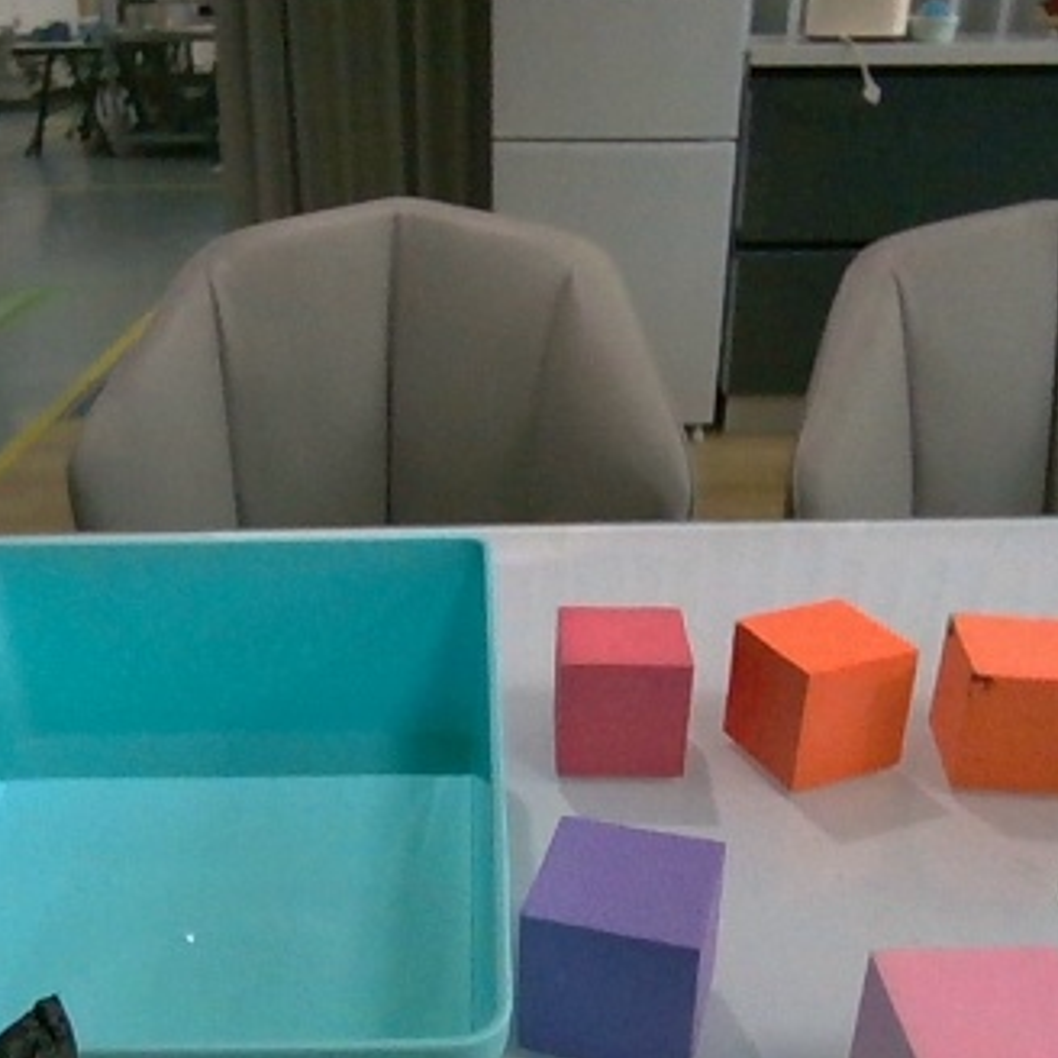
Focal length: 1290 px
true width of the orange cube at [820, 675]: 7.8 cm.
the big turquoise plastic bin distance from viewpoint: 58.7 cm.
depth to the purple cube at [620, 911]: 40.5 cm.
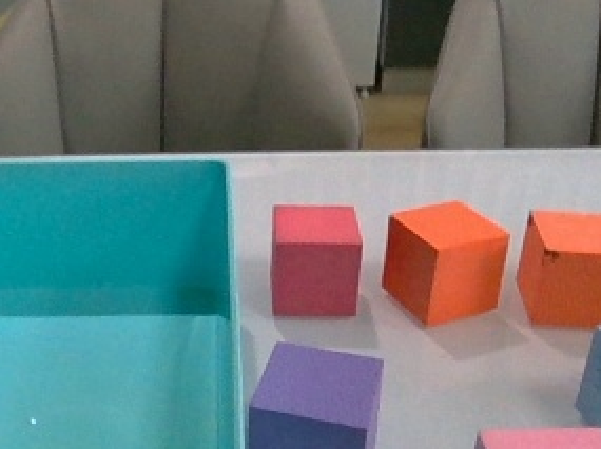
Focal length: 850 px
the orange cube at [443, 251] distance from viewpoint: 54.6 cm.
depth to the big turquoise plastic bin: 58.6 cm.
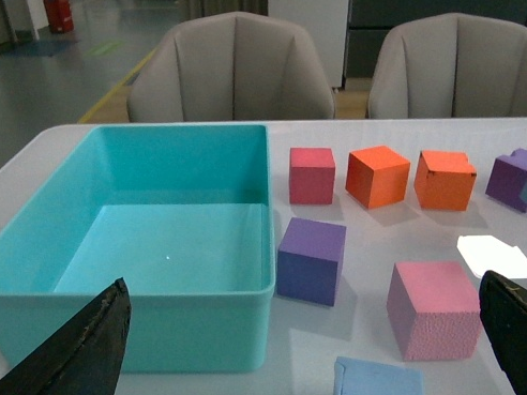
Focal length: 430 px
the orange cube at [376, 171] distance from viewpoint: 54.5 cm.
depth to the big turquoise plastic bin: 58.4 cm.
